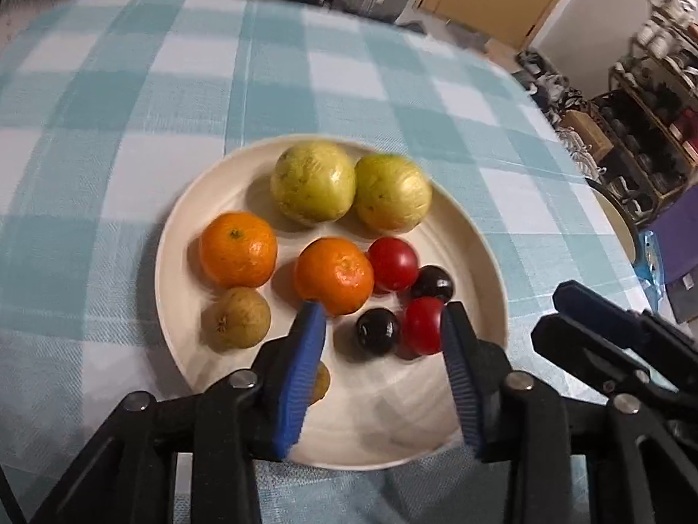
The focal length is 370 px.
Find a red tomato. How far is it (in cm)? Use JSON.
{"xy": [395, 262], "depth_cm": 19.8}
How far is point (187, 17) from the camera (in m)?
0.31
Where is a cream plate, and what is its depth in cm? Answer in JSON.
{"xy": [385, 410], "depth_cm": 17.0}
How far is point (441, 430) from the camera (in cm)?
15.7
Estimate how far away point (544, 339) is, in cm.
13.2
